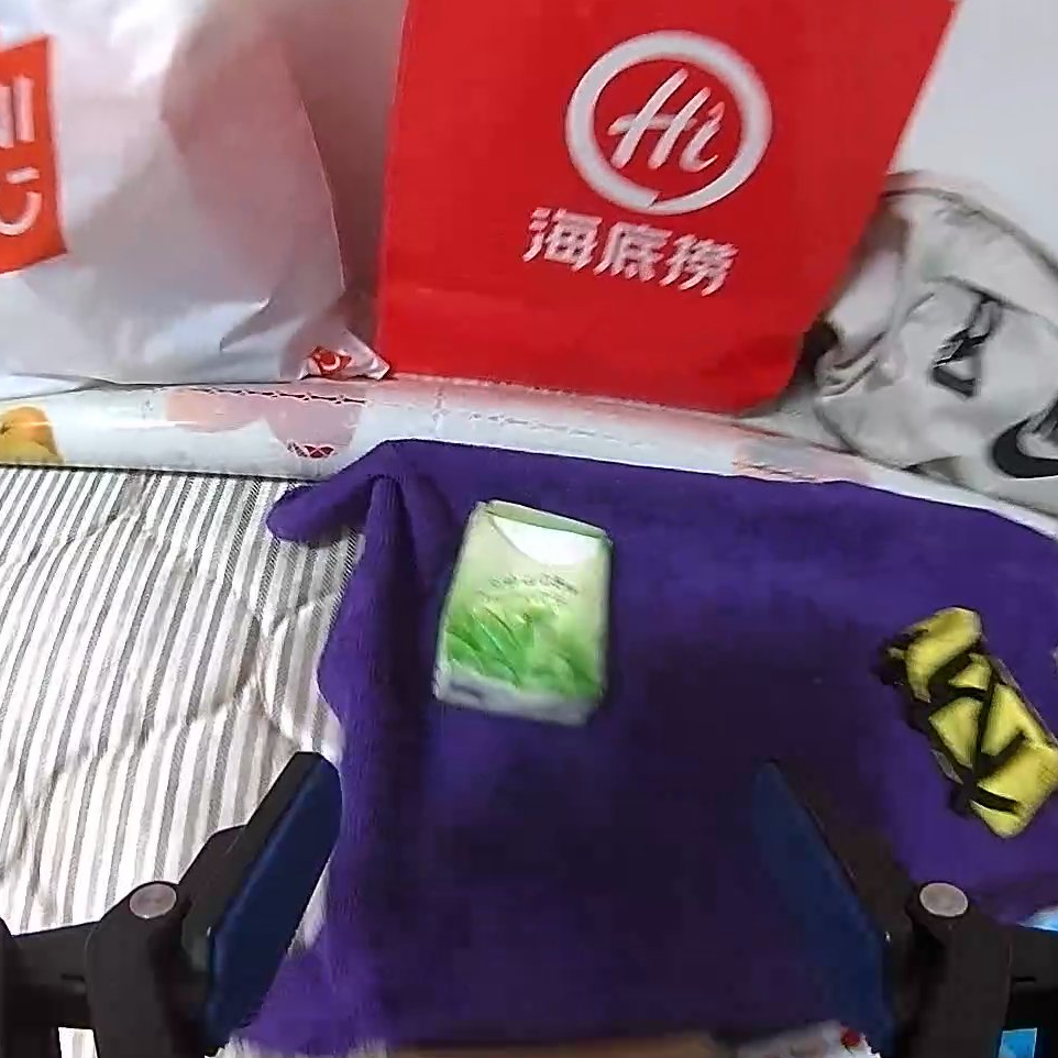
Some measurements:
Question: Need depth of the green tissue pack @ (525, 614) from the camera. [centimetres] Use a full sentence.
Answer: The green tissue pack @ (525, 614) is at a depth of 22.9 centimetres.

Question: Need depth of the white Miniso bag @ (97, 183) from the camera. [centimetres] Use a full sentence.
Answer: The white Miniso bag @ (97, 183) is at a depth of 16.3 centimetres.

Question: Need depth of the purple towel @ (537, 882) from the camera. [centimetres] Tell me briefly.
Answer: The purple towel @ (537, 882) is at a depth of 19.7 centimetres.

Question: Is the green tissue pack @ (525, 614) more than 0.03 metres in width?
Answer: Yes.

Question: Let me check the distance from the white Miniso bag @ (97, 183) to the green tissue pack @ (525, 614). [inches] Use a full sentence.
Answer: Taking depth into account, the white Miniso bag @ (97, 183) and the green tissue pack @ (525, 614) are 8.6 inches apart.

